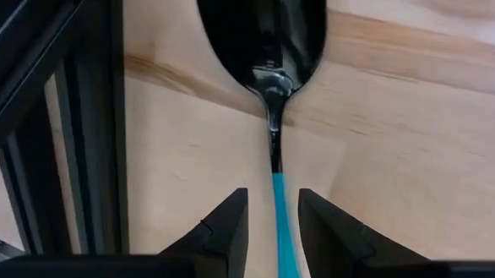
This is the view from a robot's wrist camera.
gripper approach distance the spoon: 14 millimeters
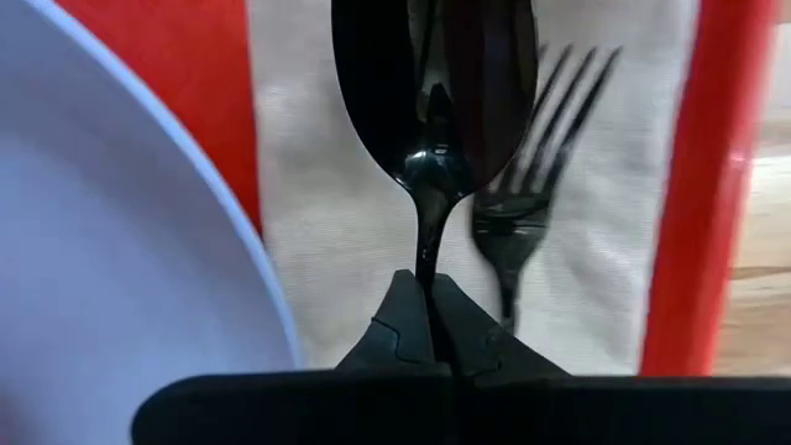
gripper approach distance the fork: 26 millimeters
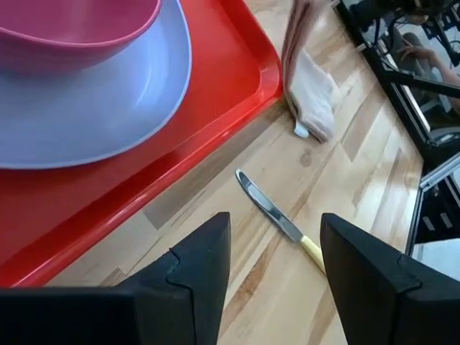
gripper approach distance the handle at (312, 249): 204 millimeters
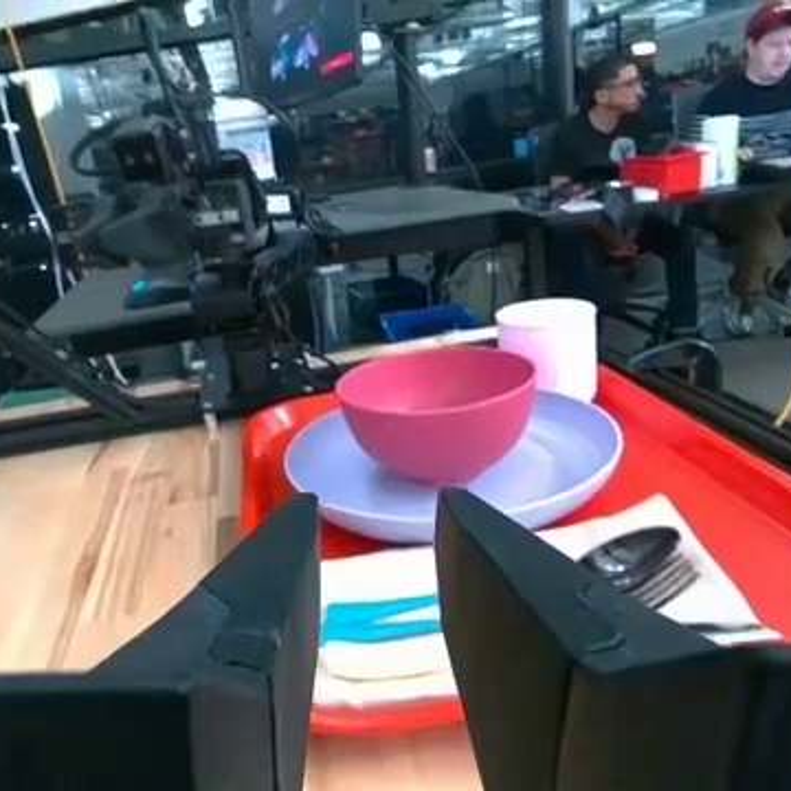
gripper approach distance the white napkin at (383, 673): 185 millimeters
